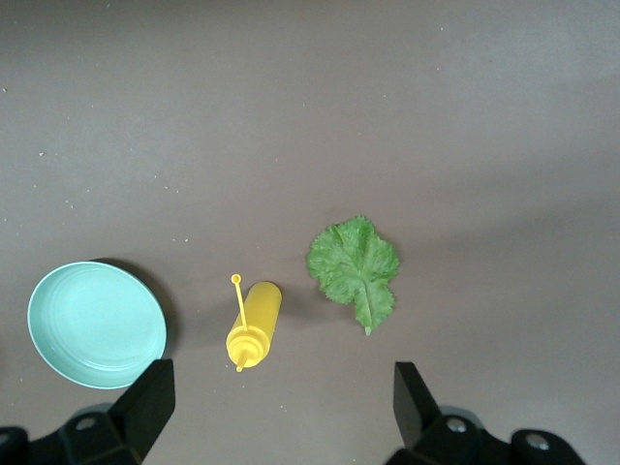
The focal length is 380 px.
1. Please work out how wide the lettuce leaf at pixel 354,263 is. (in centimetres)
15 cm
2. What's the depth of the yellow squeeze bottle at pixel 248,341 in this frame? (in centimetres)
39 cm
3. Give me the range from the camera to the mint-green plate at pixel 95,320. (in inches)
22 in
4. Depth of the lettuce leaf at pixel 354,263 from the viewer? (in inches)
20 in
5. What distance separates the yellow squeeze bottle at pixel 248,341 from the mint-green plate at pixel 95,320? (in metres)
0.30 m
